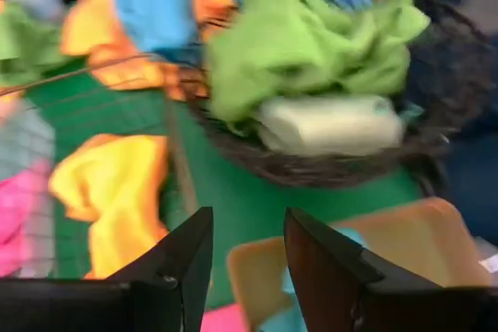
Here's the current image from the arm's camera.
- What's the planar correction from the current tool axis to the lime green towel at (301, 47)? (in cm)
- 5.8 centimetres right; 6.5 centimetres up.
- Approach-axis distance from fingertips to the tan bin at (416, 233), please. (in cm)
- 21.8 centimetres.
- Please find the distance between the orange towel at (109, 178) and the gripper's fingertips. (in cm)
- 29.3 centimetres.
- How far does the hand need to go straight ahead to be even with the lime green towel at (301, 47)? (in cm)
- 15.3 centimetres.
- Is the gripper more to the left than the tan bin is? (Y/N)
- Y.
